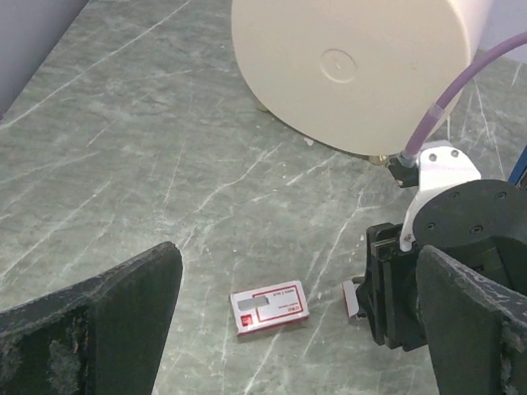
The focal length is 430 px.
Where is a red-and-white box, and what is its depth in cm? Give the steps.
Location: (267, 306)
Endpoints: (233, 315), (305, 299)
Apparent span = sqrt((305 - 233)**2 + (315 - 299)**2) = 74 px
Real span ~ 6.8 cm
Distance = focal length * real span / apparent span = 430 * 6.8 / 74 = 39.5 cm
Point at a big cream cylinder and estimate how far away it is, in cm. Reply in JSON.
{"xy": [355, 31], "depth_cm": 36.4}
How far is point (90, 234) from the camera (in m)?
0.412
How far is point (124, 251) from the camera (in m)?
0.411
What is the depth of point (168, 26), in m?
0.564
